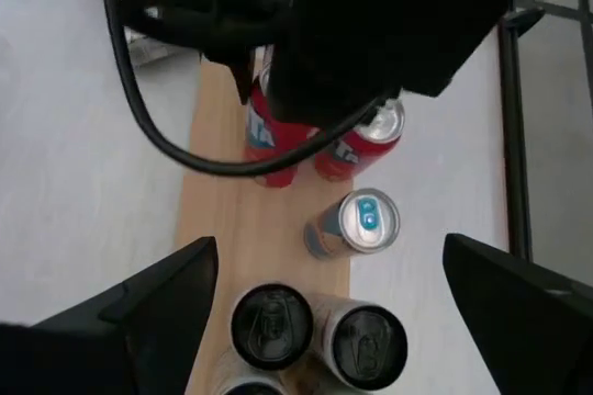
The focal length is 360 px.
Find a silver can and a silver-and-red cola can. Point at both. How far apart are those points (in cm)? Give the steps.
Silver can: pixel (355, 228), depth ≈ 27.6 cm
Silver-and-red cola can: pixel (369, 142), depth ≈ 30.6 cm
Difference in the image plane ≈ 7.4 cm
Depth difference = 30.6 - 27.6 = 3.0 cm
Straight-line distance = √(difference in the image plane² + depth difference²) = √(7.4² + 3.0²) = 8.0 cm
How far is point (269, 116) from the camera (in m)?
0.28
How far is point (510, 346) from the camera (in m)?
0.08
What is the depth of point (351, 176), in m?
0.40
